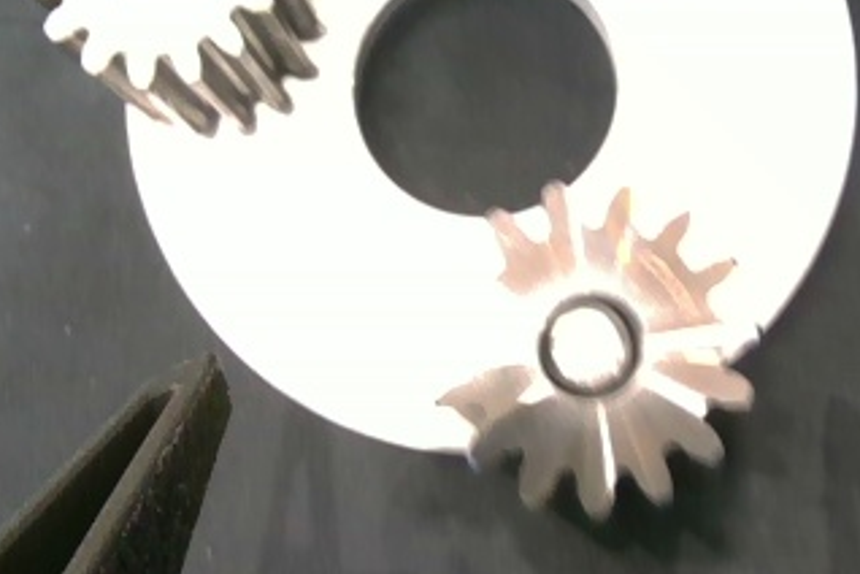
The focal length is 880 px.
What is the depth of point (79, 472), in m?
0.096
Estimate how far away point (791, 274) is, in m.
0.169
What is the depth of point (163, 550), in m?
0.101
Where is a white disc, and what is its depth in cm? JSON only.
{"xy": [336, 277], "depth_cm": 17.2}
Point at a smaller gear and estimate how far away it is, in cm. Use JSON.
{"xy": [185, 20], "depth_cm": 14.2}
